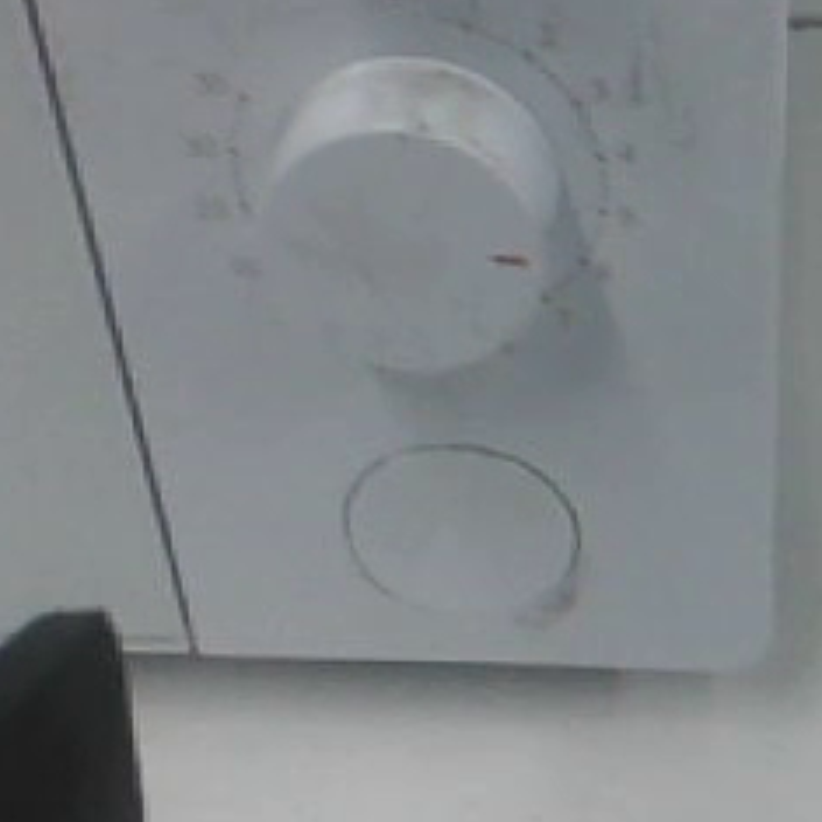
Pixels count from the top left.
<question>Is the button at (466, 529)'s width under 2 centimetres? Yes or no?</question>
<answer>no</answer>
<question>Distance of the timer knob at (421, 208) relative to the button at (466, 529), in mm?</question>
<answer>68 millimetres</answer>
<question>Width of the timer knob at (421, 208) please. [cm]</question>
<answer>3.4 centimetres</answer>
